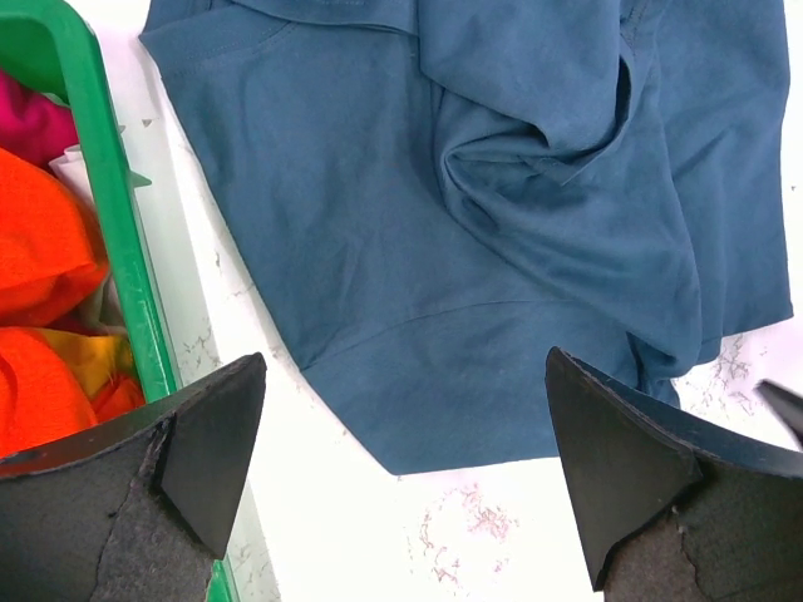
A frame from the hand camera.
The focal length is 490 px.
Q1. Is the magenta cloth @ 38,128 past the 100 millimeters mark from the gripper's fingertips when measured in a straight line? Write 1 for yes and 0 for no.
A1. 1

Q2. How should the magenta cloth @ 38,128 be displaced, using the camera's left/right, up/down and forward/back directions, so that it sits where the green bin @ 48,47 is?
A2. Right: 11 millimeters, up: 27 millimeters, back: 9 millimeters

